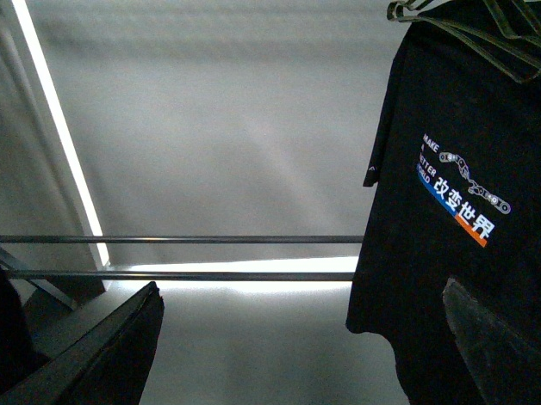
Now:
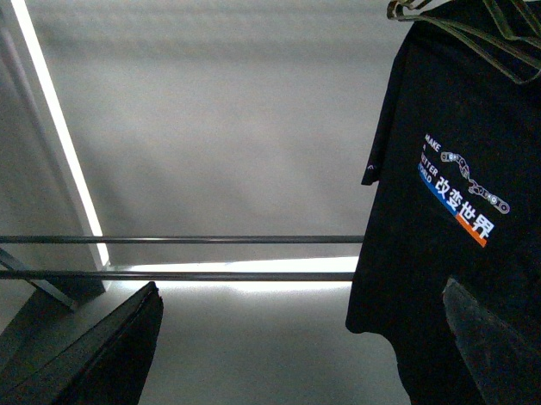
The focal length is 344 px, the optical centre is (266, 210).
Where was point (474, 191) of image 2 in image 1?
[474, 191]
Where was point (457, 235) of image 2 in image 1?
[457, 235]
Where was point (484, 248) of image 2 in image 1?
[484, 249]
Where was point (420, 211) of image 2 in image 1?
[420, 212]
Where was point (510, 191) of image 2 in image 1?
[511, 191]
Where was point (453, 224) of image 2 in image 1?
[452, 225]
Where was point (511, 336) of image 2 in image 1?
on the gripper
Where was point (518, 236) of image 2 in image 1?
[517, 237]
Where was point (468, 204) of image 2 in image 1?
[467, 204]
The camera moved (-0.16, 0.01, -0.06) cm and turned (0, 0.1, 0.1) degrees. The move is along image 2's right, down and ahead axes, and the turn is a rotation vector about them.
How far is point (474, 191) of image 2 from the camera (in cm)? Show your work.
In image 1: (474, 191)
Lens distortion: small
Without the rotation = (474, 191) rotated by (0, -0.1, -0.1) degrees = (473, 191)
Disparity in x = 473 - 474 = -1 px, too small to triangulate
Depth by eye ≈ 51.1 cm
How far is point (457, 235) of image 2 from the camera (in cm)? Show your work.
In image 1: (457, 235)
Lens distortion: small
Without the rotation = (457, 235) rotated by (0, -0.1, -0.1) degrees = (456, 235)
Disparity in x = 456 - 457 = -1 px, too small to triangulate
Depth by eye ≈ 56.0 cm
